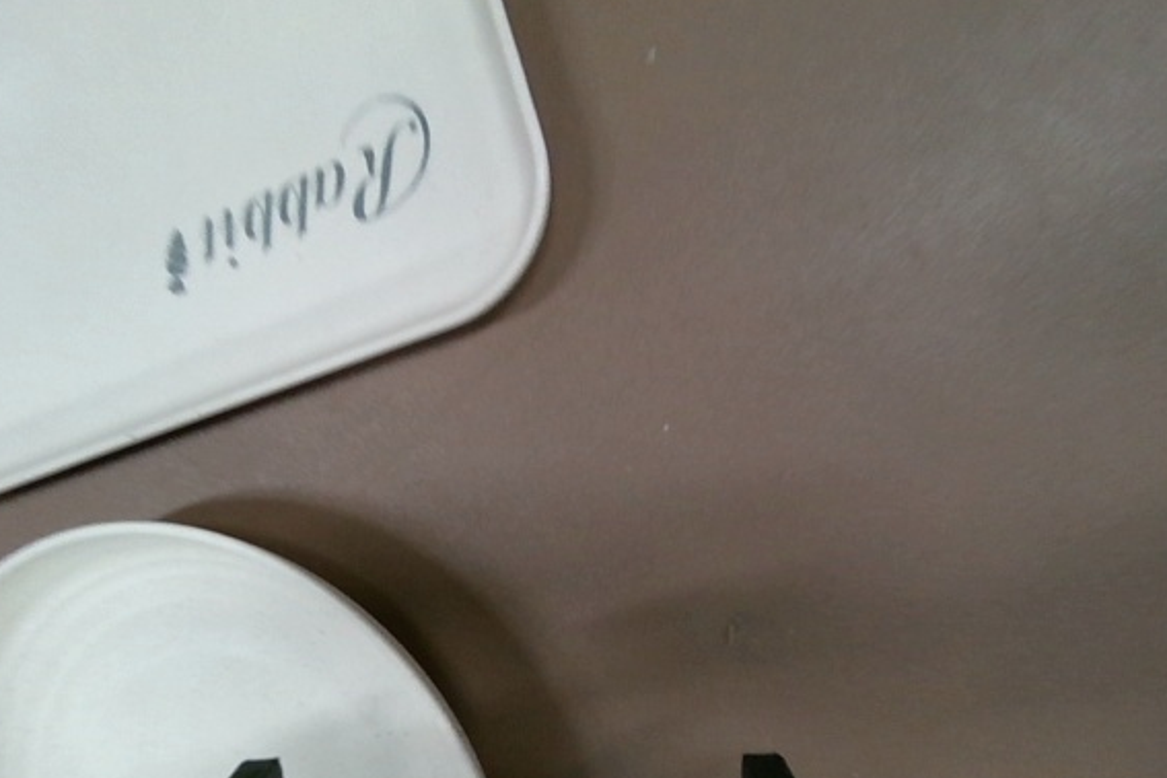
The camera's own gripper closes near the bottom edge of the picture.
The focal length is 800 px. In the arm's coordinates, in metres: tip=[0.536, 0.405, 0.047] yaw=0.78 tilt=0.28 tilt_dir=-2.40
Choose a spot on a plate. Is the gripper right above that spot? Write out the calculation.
Plate: at (120, 663)
Going straight down, the gripper lands at: (573, 690)
Offset right in the image ≈ -0.140 m
Offset up in the image ≈ -0.001 m
Image right, in the arm's axes = (cos(yaw), sin(yaw)) = (cos(0.78), sin(0.78)) = (0.711, 0.703)
Image up, in the arm's axes = (-sin(yaw), cos(yaw)) = (-0.703, 0.711)
Move = offset right * image right + offset up * image up = -0.140 * (0.711, 0.703) + (-0.001) * (-0.703, 0.711) = (-0.099, -0.099) m
Target = tip + move = (0.536, 0.405) + (-0.099, -0.099) = (0.437, 0.306) m
Length of the move = sqrt((-0.099)^2 + (-0.099)^2) = 0.140 m
Lined up (within 0.02 m)? 0.140 >= 0.02, so no
